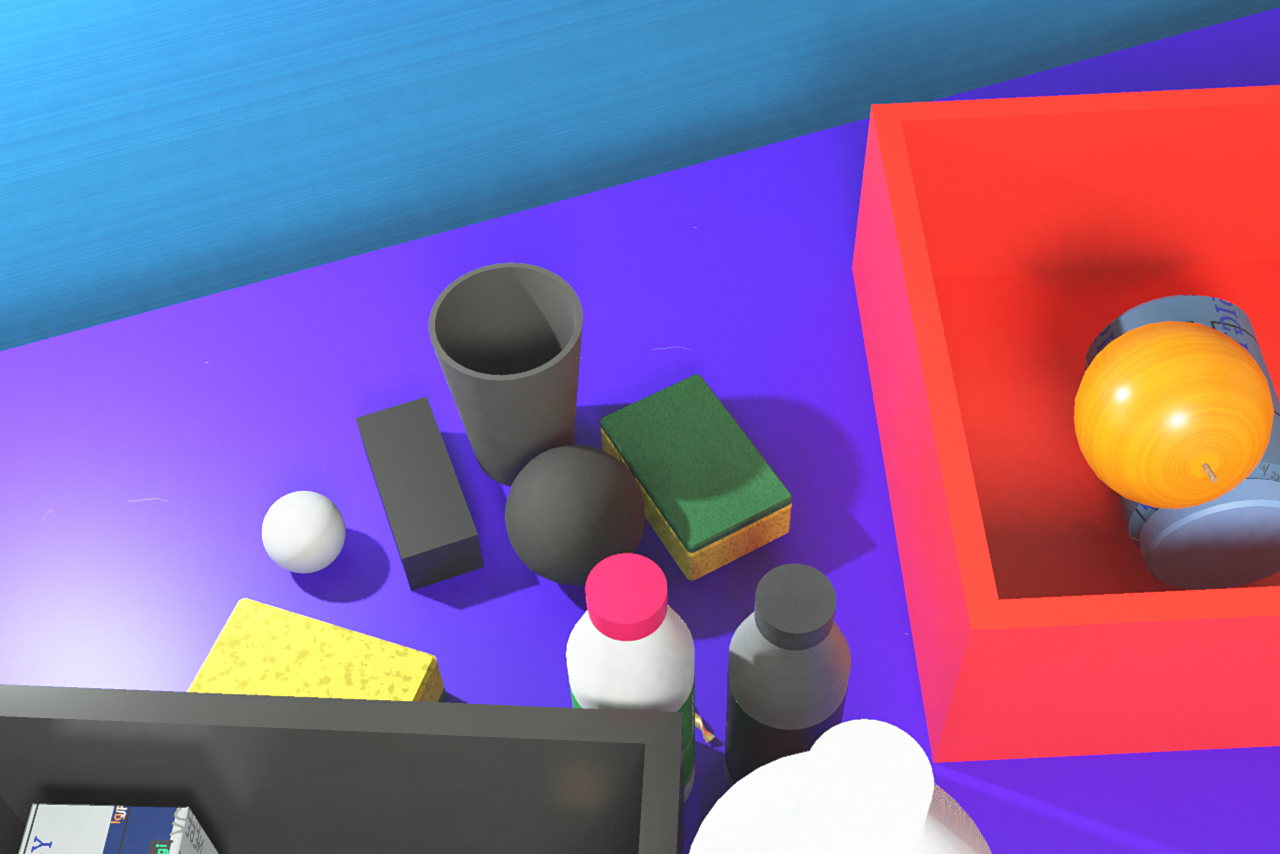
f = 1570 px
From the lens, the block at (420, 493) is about 30.0 inches away.
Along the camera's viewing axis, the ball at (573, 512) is 28.1 inches out.
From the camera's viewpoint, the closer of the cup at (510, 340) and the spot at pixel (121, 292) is the cup at (510, 340).
